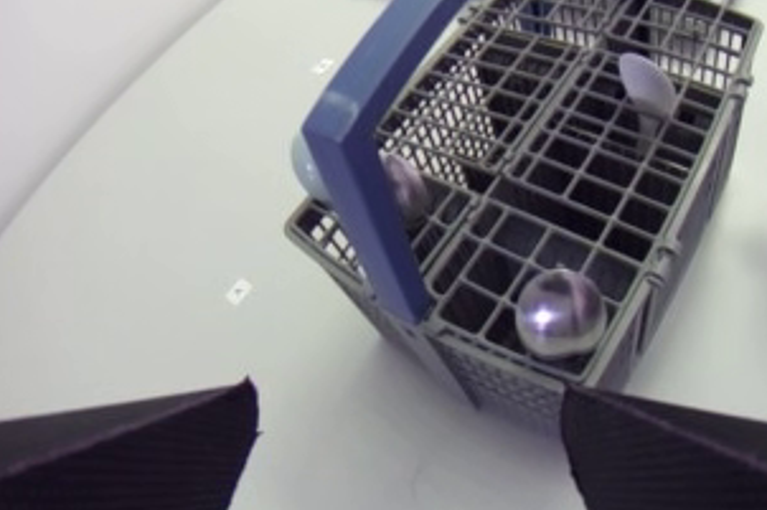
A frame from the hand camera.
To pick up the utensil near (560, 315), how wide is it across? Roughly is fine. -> 0.03 m.
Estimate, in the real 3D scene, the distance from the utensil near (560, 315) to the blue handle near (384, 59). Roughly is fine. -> 0.09 m.
